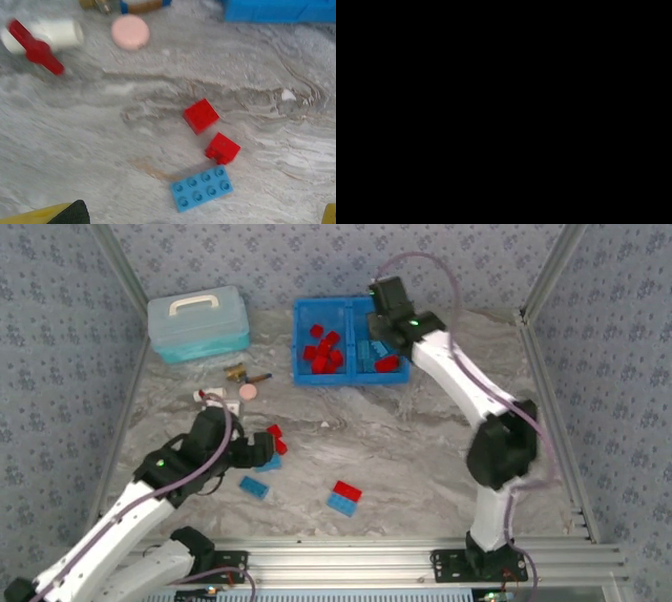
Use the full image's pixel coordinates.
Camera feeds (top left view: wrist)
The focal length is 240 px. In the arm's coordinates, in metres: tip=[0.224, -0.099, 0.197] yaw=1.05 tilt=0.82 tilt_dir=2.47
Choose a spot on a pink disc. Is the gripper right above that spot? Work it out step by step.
Pink disc: pixel (130, 32)
Spot straight below the gripper: (176, 216)
Offset right in the picture ≈ -0.069 m
Offset up in the picture ≈ 0.223 m
Picture right, in the arm's axes = (cos(yaw), sin(yaw)) = (cos(1.05), sin(1.05)) = (0.498, 0.867)
Picture up, in the arm's axes = (-sin(yaw), cos(yaw)) = (-0.867, 0.498)
Move = offset right × picture right + offset up × picture up = -0.069 × (0.498, 0.867) + 0.223 × (-0.867, 0.498) = (-0.228, 0.051) m
Goal = tip + move = (0.224, -0.099) + (-0.228, 0.051) = (-0.004, -0.048) m
Distance to move = √((-0.228)² + 0.051²) = 0.234 m
Lined up (within 0.02 m)? 0.234 ≥ 0.02, so no
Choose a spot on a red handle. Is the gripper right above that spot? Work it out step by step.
Red handle: pixel (38, 50)
Spot straight below the gripper: (176, 216)
Offset right in the picture ≈ -0.157 m
Offset up in the picture ≈ 0.166 m
Picture right, in the arm's axes = (cos(yaw), sin(yaw)) = (cos(1.05), sin(1.05)) = (0.498, 0.867)
Picture up, in the arm's axes = (-sin(yaw), cos(yaw)) = (-0.867, 0.498)
Move = offset right × picture right + offset up × picture up = -0.157 × (0.498, 0.867) + 0.166 × (-0.867, 0.498) = (-0.222, -0.053) m
Goal = tip + move = (0.224, -0.099) + (-0.222, -0.053) = (0.002, -0.152) m
Distance to move = √((-0.222)² + (-0.053)²) = 0.228 m
Lined up (within 0.02 m)? 0.228 ≥ 0.02, so no
